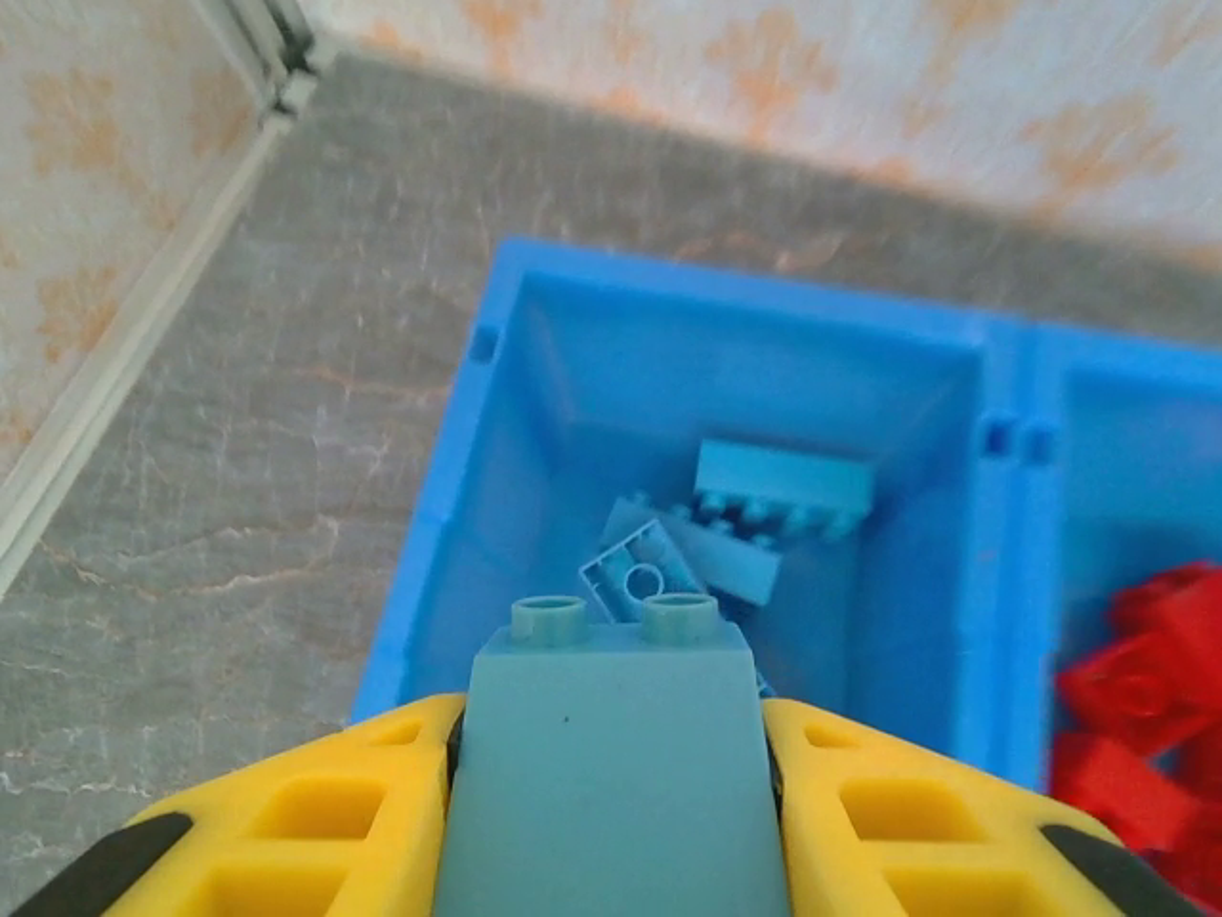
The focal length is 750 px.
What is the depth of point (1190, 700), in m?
0.25
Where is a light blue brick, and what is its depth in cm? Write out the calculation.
Location: (604, 801)
Opposite edges: (461, 756), (766, 756)
Size in the image = 766 - 461 = 305 px
Actual size ≈ 3.0 cm
Depth = focal length · actual size / size in the image = 750 · 3.0 / 305 = 7.4 cm
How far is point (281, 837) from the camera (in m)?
0.06
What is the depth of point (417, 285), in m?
0.36
